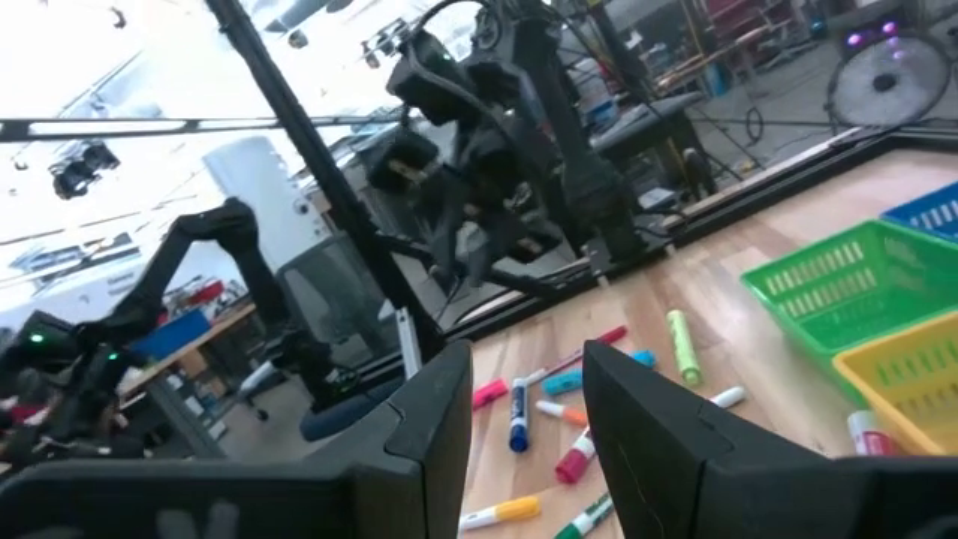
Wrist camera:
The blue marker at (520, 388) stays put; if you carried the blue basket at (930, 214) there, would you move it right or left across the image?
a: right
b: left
b
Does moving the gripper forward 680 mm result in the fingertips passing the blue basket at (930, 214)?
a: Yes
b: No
a
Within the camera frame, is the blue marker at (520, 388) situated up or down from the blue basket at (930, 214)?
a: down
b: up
a
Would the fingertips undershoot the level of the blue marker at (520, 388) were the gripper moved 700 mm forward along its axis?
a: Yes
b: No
b
